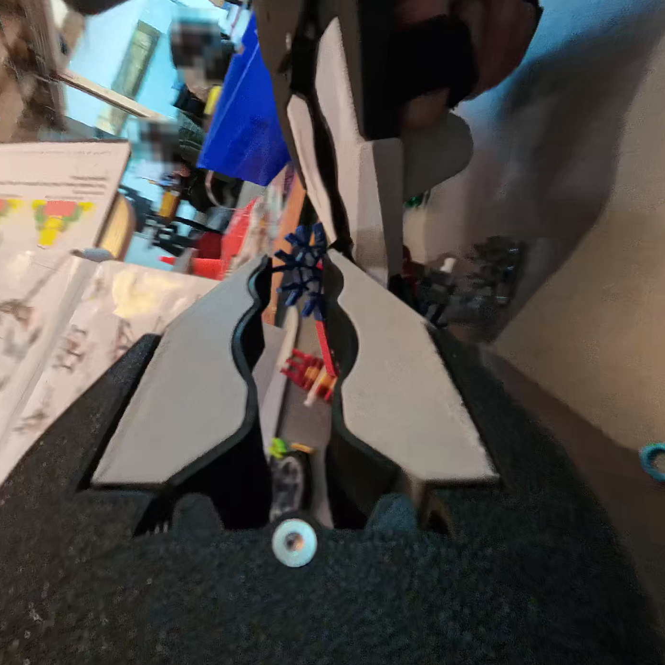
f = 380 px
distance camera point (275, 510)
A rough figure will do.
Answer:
approx. 27 cm
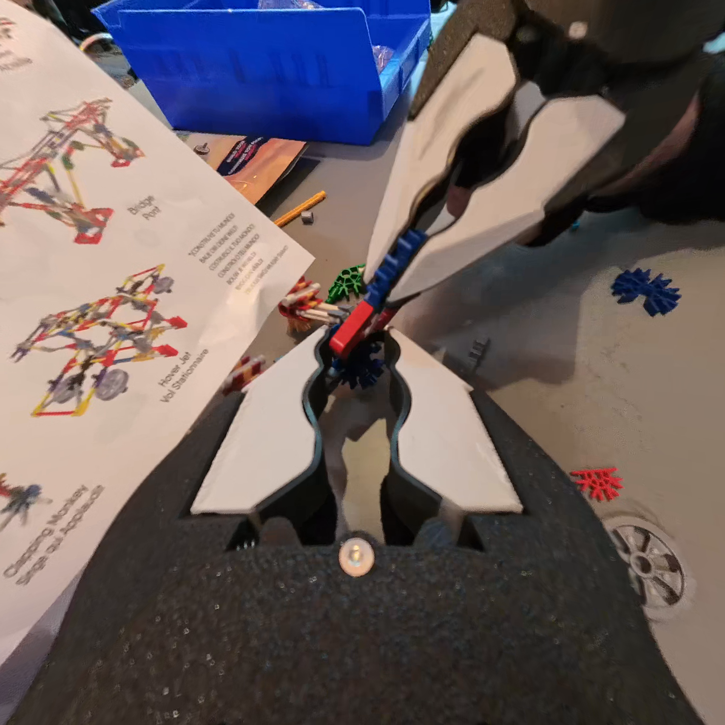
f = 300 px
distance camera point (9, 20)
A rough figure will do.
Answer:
approx. 9 cm
